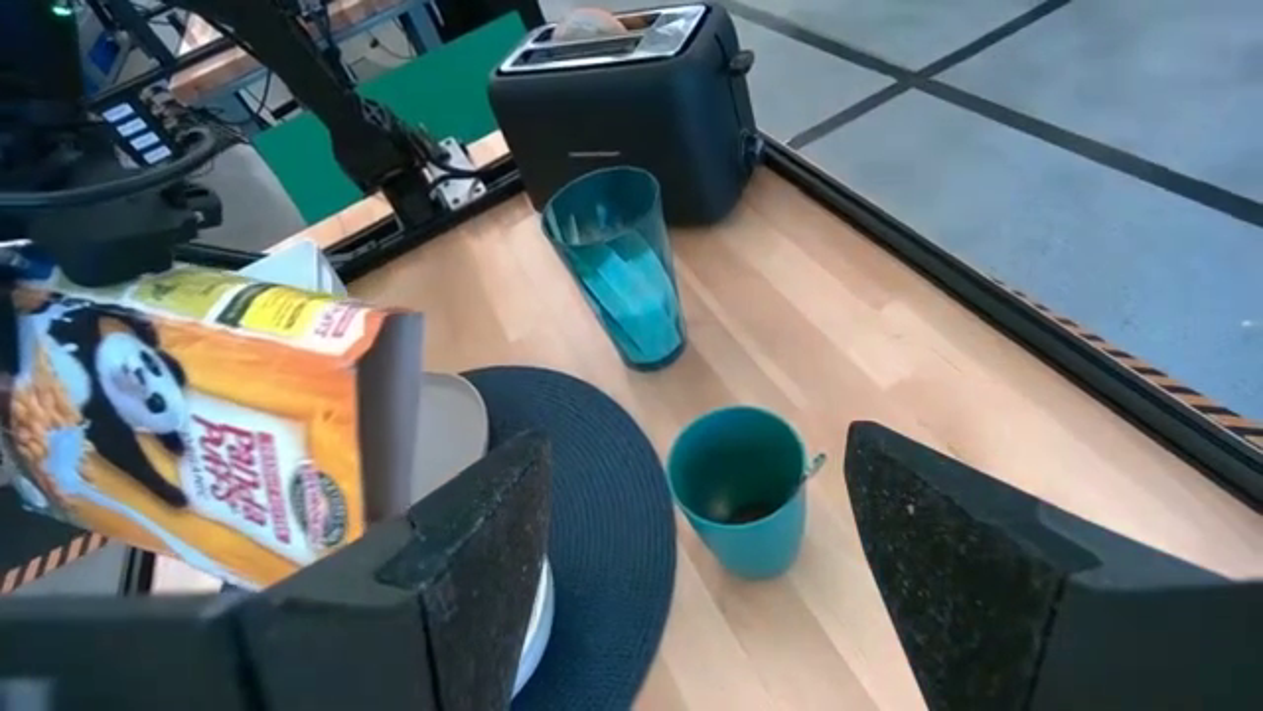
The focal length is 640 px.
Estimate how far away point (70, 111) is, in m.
0.30
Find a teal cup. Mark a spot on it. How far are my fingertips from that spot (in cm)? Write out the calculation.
Where the fingertips would meet: pixel (691, 461), depth ~ 10.9 cm
Teal cup: pixel (741, 490), depth ~ 42.4 cm
Forward = object depth - fingertip depth = 42.4 - 10.9 = 31.5 cm
Right of the fingertips ~ 6.4 cm
Down from the fingertips ~ 7.3 cm
Total distance = sqrt(forward**2 + right**2 + down**2) = sqrt(31.5**2 + 6.4**2 + 7.3**2) = 33.0 cm
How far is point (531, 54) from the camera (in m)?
0.63
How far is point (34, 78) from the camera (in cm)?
28.5
